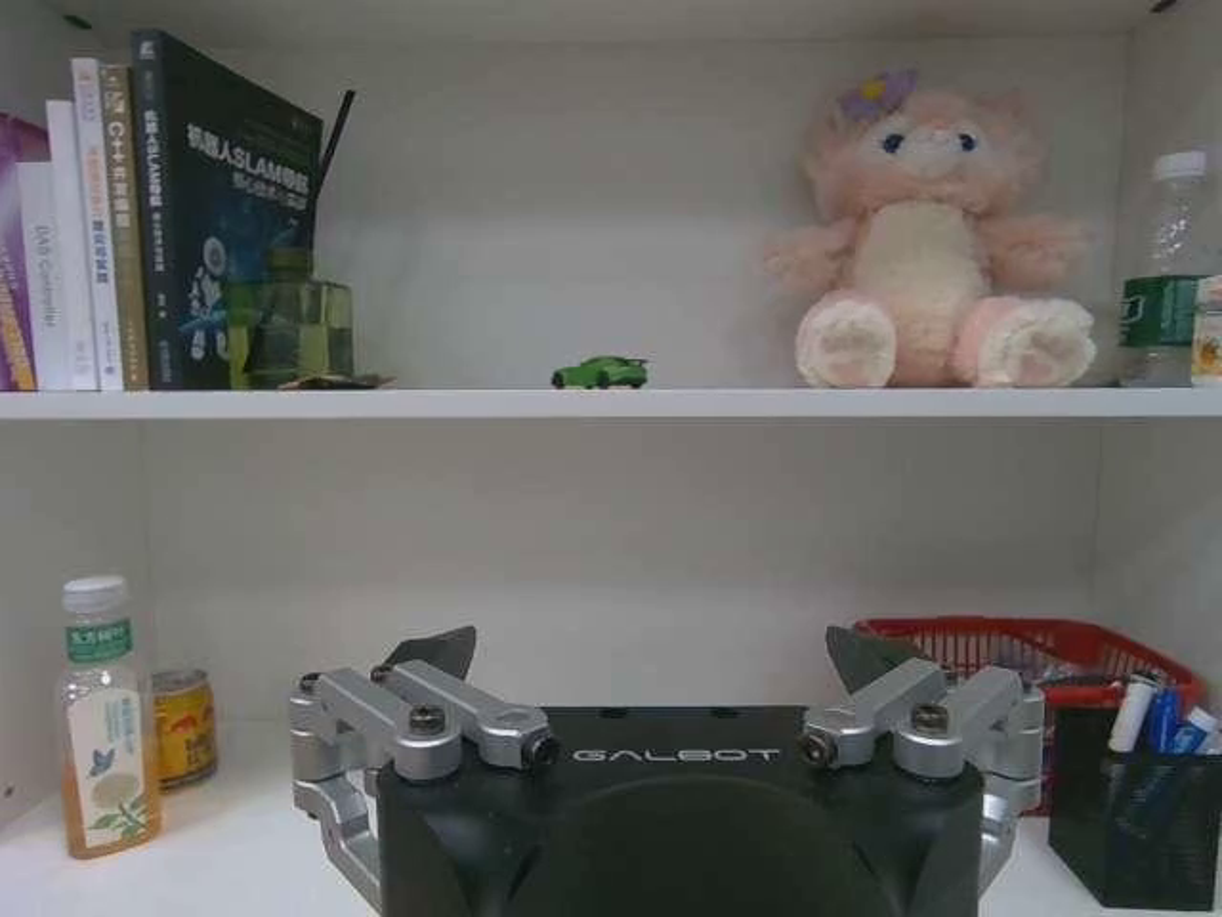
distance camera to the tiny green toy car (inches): 21.7
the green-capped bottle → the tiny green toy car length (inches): 17.5
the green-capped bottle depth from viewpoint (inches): 21.4
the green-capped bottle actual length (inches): 8.2
